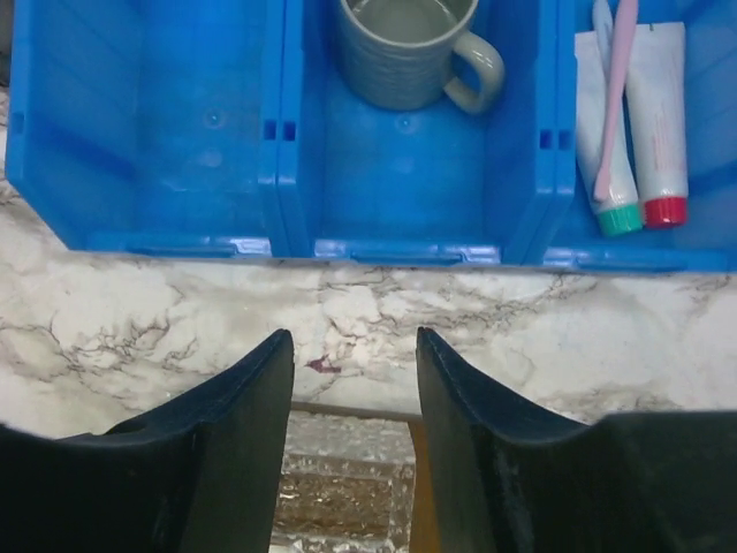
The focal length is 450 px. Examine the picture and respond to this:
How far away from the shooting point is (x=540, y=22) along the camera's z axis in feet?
0.81

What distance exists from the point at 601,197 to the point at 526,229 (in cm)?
8.4

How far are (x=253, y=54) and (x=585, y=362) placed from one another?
360 millimetres

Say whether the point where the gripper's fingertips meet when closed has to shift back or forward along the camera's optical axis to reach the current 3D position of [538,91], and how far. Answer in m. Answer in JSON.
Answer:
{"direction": "forward", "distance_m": 0.098}

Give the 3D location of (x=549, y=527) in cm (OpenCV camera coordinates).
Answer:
(1.8, 2.6, 4.6)

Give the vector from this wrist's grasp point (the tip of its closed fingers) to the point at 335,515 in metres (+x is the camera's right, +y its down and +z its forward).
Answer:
(-0.014, 0.110, 0.098)

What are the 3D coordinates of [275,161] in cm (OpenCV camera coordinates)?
(-5.3, -6.4, 24.6)

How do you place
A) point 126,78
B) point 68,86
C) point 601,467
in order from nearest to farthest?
point 601,467 → point 68,86 → point 126,78

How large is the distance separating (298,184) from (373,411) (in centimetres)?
19.2

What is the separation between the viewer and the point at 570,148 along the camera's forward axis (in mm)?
246

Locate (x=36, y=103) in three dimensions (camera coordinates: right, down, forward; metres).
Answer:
(-0.192, -0.101, 0.255)

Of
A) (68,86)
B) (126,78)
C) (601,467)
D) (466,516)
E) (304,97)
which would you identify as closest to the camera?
(601,467)

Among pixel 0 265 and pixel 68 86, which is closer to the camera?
pixel 68 86

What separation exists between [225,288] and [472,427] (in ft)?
1.04

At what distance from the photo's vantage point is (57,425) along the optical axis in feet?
1.17

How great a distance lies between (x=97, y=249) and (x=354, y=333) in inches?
7.51

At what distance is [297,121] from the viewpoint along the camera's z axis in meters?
0.25

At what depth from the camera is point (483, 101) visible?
0.31 metres

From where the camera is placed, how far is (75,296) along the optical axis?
35.8 centimetres

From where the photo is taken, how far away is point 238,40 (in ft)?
1.18

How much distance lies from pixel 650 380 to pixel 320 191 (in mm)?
298

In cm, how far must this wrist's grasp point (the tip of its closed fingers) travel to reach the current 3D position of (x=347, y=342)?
21.0

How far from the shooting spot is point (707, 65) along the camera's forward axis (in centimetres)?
32.5

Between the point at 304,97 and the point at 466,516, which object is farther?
the point at 304,97

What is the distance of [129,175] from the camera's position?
0.35 meters

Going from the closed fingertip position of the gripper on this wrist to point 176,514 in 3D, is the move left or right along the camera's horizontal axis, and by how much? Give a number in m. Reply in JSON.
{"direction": "left", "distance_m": 0.021}

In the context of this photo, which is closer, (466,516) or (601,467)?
(601,467)
